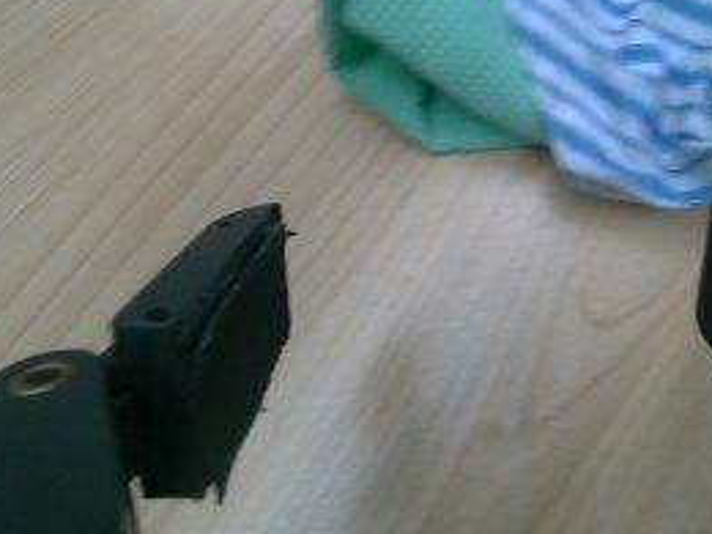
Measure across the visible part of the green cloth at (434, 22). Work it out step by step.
Real size ≈ 4.9 cm
Edges: (330, 52), (502, 3)
Size in pixels = √((502 − 330)² + (52 − 3)²) = 179 px
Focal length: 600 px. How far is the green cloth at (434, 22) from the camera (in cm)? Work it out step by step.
Distance = focal length × real size ÷ size in pixels = 600 × 4.9 ÷ 179 = 16.4 cm
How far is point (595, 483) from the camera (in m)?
0.128
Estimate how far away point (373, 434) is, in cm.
13.6
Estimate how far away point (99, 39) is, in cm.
19.3
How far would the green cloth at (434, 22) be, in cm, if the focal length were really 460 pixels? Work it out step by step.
Distance = focal length × real size ÷ size in pixels = 460 × 4.9 ÷ 179 = 12.6 cm
